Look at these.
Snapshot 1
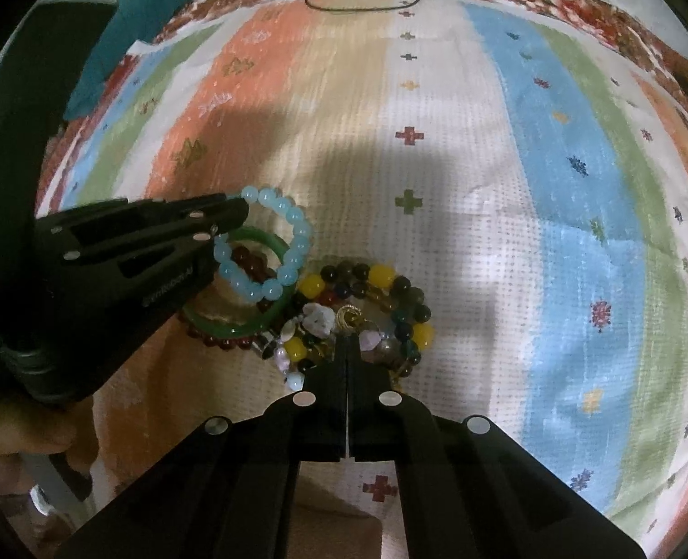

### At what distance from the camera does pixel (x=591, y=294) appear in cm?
12.8 cm

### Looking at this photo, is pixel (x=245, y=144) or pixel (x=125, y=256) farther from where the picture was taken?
Pixel (x=245, y=144)

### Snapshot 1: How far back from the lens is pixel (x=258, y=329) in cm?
14.7 cm

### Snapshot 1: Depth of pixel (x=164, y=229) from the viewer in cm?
9.1 cm

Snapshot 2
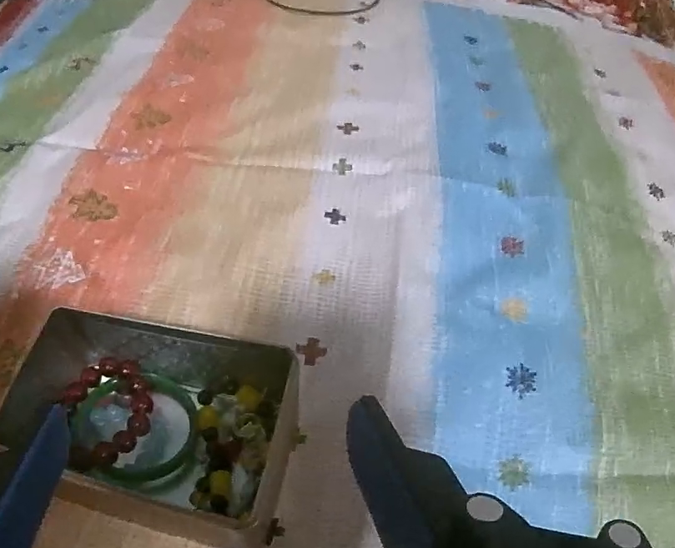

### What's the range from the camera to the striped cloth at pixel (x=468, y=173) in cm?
42.7 cm

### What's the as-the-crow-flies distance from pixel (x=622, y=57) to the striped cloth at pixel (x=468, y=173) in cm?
43.8 cm

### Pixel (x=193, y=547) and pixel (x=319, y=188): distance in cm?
27.9 cm

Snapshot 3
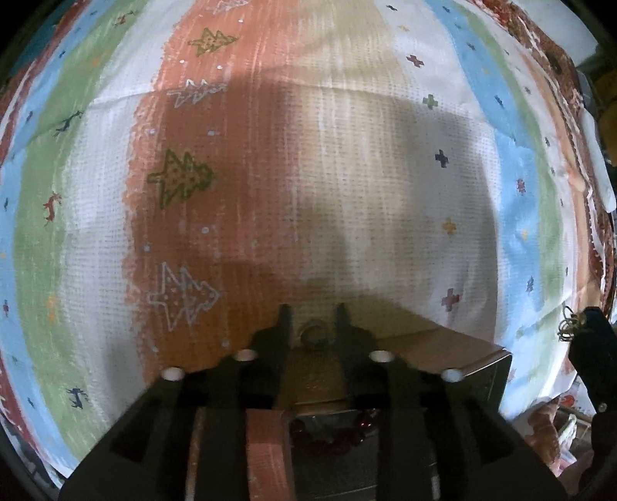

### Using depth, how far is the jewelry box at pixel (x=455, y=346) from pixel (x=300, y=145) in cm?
16.3 cm

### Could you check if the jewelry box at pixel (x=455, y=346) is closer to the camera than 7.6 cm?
Nope

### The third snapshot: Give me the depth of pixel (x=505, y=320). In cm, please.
17.5 cm

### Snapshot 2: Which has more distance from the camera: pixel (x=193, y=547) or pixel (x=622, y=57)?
Pixel (x=622, y=57)

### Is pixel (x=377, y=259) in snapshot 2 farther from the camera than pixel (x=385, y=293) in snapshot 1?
Yep

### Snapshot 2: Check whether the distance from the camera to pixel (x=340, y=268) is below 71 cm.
Yep

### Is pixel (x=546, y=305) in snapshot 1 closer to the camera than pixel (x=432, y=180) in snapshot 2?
Yep

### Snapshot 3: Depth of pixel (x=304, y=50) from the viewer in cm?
13.9 cm

